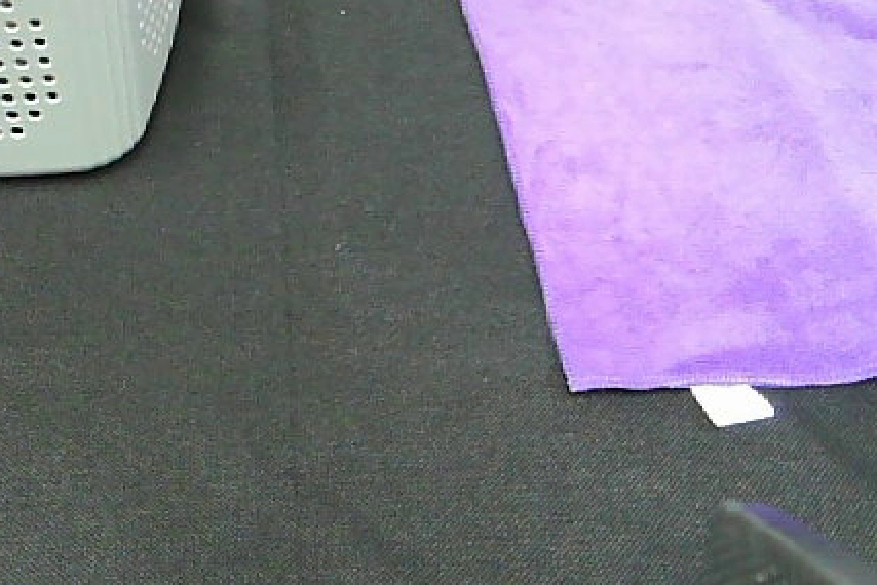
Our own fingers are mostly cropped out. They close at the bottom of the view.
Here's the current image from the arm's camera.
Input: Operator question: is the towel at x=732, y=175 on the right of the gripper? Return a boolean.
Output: True
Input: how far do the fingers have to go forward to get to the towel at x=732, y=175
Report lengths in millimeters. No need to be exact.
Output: The towel at x=732, y=175: 336 millimeters.
